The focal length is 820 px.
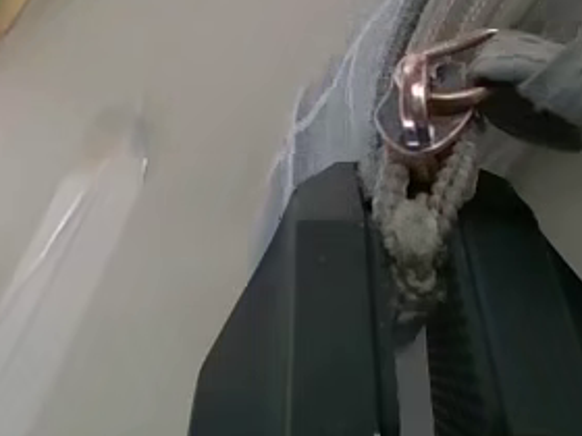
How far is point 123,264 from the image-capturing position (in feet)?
0.885

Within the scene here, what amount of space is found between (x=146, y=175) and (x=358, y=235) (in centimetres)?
23.0

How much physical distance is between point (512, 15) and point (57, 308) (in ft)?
0.720

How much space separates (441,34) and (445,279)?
0.096 feet

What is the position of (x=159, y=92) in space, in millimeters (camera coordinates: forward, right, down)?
(327, -52, -51)

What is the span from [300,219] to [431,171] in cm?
1.4

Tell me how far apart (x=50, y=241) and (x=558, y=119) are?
265 mm

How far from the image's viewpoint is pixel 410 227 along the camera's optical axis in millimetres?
75

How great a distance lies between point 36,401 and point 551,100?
22.0 centimetres

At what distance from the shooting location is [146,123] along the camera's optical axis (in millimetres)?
317

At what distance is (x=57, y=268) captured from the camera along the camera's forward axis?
29.6 cm

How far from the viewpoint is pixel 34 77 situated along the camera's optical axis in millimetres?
430

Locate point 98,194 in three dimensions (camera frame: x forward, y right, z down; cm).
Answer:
(30.9, -7.1, -0.9)

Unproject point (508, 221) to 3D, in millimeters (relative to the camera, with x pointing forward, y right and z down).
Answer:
(73, 19, 0)

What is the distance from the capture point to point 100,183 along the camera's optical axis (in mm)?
313

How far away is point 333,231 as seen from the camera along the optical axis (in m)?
0.073

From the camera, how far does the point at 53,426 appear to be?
243 millimetres

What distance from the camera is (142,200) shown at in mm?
286
